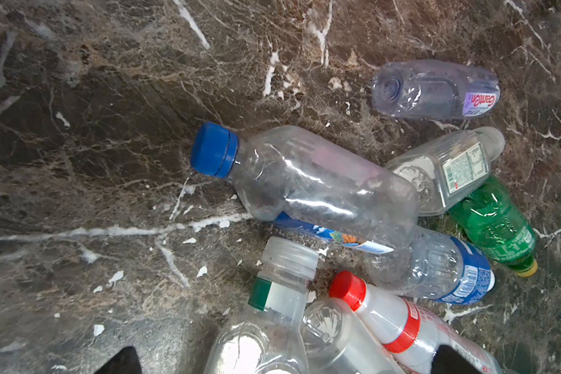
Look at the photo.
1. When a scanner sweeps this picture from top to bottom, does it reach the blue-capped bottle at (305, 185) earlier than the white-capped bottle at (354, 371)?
yes
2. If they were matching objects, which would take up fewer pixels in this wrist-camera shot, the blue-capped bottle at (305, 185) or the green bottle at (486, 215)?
the green bottle
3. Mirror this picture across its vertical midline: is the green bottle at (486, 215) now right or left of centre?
left
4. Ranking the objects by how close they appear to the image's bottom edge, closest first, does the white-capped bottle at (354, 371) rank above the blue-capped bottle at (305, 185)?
yes
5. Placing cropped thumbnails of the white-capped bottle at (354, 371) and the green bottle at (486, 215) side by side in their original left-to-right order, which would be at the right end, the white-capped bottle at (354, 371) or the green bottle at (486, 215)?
the green bottle
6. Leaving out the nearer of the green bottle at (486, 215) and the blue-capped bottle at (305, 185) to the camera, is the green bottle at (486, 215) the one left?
yes
